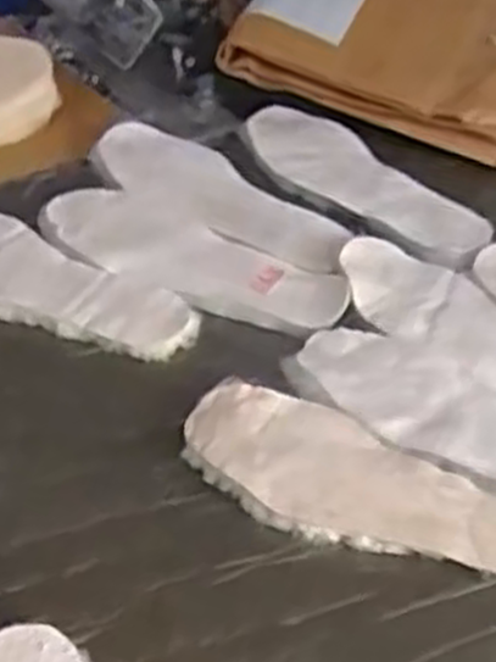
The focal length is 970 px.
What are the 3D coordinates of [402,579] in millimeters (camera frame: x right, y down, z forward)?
(89, 141, 538)

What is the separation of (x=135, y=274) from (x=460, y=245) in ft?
0.829

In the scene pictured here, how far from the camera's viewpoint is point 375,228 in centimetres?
79.3

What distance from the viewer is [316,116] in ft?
3.016

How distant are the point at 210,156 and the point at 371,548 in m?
0.431

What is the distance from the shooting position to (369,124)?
898 millimetres

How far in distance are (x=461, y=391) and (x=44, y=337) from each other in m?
0.294

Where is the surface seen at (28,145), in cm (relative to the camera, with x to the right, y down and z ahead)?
(-19.6, -16.0, 92.6)

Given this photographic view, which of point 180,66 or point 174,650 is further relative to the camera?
point 180,66

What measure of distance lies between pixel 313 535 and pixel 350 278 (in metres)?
0.238

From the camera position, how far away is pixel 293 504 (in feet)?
1.845

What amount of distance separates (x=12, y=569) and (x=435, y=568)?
0.243m

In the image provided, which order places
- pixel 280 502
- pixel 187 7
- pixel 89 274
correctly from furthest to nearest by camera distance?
pixel 187 7, pixel 89 274, pixel 280 502

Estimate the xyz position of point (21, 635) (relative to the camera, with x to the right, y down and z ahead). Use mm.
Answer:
(-116, 155, 481)

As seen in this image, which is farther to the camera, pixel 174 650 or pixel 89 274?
pixel 89 274

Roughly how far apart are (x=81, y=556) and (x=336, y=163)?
45.7cm

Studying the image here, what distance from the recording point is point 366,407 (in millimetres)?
633

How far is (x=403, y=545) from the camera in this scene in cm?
54.8

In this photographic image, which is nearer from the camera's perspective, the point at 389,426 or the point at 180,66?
the point at 389,426

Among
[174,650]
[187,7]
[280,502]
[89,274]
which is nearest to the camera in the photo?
[174,650]

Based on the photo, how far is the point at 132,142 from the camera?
0.869 meters

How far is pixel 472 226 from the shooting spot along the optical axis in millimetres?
800

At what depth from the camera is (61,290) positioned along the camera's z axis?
738 millimetres
